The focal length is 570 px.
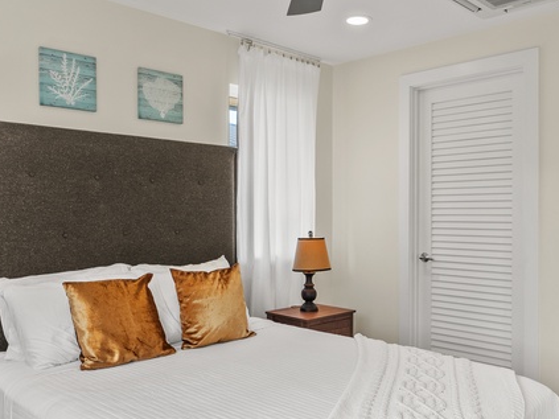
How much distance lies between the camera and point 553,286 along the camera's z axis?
137 inches

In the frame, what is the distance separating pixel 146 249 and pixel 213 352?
2.89ft

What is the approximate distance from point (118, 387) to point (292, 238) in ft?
7.35

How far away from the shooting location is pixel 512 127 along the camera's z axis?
3.75 metres

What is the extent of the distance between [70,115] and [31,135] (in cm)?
35

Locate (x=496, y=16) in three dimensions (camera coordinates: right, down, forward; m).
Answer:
(1.37, -1.21, 3.59)

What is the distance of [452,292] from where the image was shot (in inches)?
161

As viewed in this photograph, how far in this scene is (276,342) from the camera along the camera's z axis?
294 centimetres

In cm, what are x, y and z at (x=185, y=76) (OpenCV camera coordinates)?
(-60, -86, 376)

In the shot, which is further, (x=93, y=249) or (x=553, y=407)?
(x=93, y=249)

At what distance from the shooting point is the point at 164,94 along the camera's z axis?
3624 millimetres

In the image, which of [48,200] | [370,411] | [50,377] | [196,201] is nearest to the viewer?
[370,411]

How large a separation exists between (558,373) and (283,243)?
6.60 ft

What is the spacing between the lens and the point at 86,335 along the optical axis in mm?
2519

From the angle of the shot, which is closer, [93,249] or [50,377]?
[50,377]

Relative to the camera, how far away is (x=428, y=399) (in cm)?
201

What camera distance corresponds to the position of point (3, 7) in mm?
2992

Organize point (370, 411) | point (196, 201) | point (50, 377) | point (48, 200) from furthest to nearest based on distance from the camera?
point (196, 201) > point (48, 200) > point (50, 377) > point (370, 411)

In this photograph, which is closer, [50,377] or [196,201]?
[50,377]

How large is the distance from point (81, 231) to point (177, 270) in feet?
1.80

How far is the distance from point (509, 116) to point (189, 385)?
9.04ft

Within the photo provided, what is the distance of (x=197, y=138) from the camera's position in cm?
382

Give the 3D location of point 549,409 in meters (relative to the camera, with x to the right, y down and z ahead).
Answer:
(1.04, 0.77, 2.14)
